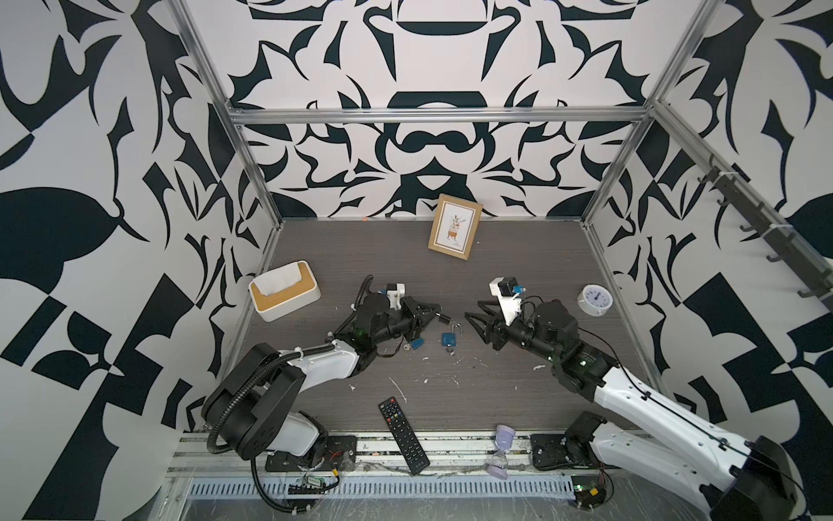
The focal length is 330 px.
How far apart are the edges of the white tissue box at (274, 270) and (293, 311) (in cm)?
14.0
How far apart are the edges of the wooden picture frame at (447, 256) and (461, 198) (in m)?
0.198
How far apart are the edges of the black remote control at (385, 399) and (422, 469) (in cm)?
17.2
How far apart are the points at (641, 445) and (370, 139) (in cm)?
99.1
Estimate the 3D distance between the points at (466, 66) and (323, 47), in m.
0.369
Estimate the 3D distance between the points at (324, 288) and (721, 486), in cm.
95.4
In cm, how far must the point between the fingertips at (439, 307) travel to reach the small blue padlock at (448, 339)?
15.0
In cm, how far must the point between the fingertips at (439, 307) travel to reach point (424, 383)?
21.1
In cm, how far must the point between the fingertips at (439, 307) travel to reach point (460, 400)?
24.5
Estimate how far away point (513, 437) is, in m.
0.763
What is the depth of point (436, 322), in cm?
96.5
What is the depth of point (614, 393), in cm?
52.1
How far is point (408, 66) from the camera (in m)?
0.870
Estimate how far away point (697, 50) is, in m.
0.809
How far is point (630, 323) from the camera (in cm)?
103.1
